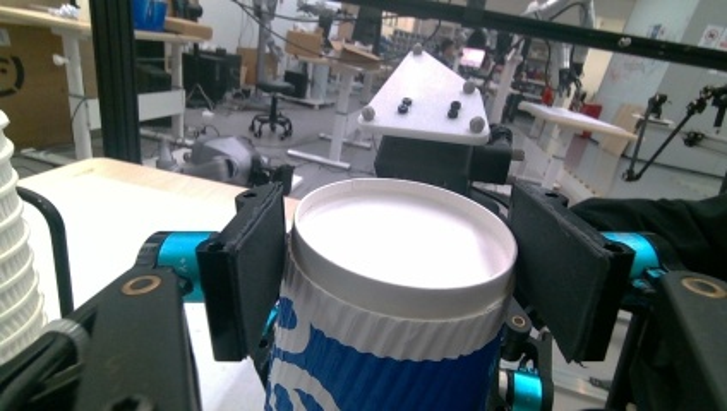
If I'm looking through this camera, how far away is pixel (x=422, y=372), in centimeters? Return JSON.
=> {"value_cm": 7.8}
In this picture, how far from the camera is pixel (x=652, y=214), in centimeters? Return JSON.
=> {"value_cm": 33.2}
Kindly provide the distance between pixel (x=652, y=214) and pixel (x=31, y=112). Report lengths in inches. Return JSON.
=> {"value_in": 110.0}
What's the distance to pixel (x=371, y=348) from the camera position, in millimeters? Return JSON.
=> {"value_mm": 77}
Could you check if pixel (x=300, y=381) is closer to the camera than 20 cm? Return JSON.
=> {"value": true}
